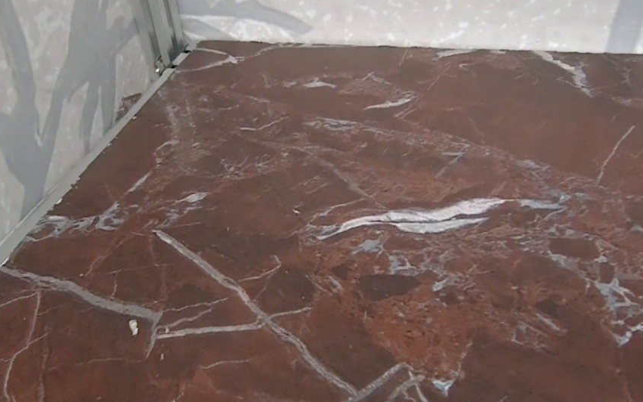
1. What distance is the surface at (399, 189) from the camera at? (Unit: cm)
29.8 centimetres
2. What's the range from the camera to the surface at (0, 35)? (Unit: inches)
12.9 inches
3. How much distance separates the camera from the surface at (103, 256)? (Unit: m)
0.265 metres
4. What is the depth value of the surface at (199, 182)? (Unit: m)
0.310 metres
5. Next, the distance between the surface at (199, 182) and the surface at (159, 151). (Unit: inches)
1.9 inches
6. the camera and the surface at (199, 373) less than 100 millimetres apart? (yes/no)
No
